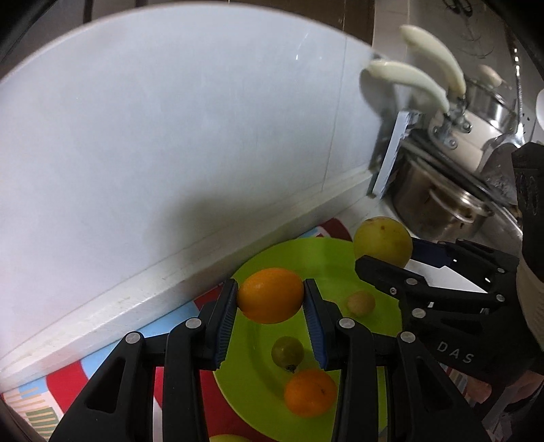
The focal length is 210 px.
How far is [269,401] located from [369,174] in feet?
1.123

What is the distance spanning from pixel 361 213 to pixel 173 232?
27.6 cm

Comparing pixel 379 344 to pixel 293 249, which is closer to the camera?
pixel 379 344

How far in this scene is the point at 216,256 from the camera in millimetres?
192

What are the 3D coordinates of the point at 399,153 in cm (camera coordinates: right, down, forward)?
(20.6, -12.2, 26.9)

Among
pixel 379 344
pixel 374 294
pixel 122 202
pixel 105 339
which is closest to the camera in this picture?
pixel 379 344

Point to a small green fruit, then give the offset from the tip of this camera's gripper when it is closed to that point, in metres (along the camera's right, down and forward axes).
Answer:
(287, 352), offset (0.014, 0.062, 0.015)

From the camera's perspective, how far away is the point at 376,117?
0.247 m

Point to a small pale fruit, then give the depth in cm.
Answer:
(361, 303), 18.0 cm

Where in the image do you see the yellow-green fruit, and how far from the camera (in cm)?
[382,243], 13.2 cm

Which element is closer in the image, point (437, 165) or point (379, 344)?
point (379, 344)

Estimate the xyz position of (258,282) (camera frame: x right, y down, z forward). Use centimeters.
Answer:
(-0.6, 2.7, 10.7)

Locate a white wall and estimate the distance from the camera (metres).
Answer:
(170, 136), 0.109 metres

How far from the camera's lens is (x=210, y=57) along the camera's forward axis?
0.293 feet

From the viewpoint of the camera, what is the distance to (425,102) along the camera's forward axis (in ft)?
1.029

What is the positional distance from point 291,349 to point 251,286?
8.2cm

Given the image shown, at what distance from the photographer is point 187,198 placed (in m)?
0.146

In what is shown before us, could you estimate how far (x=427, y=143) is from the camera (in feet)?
0.761

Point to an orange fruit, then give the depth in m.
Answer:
(270,295), 0.102 m

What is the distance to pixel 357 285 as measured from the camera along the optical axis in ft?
0.696

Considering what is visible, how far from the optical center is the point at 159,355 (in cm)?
6.3

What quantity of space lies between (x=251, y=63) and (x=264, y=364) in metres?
0.235

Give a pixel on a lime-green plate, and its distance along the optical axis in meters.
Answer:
[326, 261], 0.227 meters
